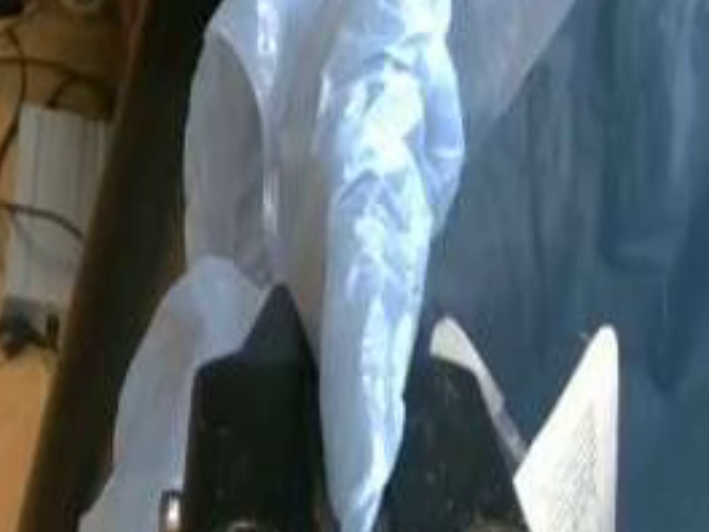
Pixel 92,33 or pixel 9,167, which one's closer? pixel 9,167
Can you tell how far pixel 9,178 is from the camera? approx. 42.2 in
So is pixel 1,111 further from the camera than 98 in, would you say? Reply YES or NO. NO
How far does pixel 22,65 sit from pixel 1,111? approx. 3.1 in
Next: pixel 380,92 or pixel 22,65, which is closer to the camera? pixel 380,92
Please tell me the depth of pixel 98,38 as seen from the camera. approx. 49.8 in
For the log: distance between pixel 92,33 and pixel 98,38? approx. 0.4 in
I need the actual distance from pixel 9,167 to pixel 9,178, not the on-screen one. approx. 0.6 in
